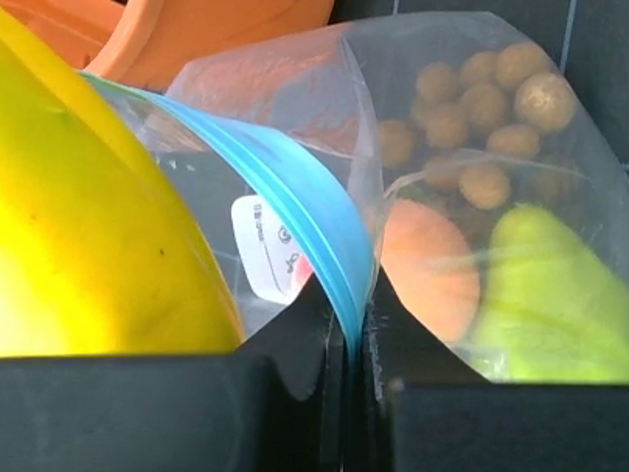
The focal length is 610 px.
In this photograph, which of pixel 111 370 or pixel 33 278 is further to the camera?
pixel 33 278

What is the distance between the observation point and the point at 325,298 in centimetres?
10.8

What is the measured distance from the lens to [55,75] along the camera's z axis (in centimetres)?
8.2

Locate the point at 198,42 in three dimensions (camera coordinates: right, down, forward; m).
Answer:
(-0.056, -0.094, 0.294)

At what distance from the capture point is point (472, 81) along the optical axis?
1.050 feet

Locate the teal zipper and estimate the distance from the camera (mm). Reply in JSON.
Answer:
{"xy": [289, 201], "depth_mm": 108}

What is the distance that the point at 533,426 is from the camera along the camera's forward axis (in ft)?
0.10

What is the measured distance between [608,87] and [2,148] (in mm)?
298

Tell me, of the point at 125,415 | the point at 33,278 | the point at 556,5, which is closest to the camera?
the point at 125,415

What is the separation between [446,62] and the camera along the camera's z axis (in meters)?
0.33

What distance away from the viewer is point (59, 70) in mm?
83

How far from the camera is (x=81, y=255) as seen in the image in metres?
0.08

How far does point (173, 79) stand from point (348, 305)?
0.23 meters

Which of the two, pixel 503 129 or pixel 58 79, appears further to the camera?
pixel 503 129

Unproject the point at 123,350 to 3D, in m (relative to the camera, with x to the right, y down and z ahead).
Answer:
(-0.025, 0.015, 0.084)

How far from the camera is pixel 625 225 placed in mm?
293

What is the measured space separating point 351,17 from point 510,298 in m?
0.22

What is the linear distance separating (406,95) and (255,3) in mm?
93
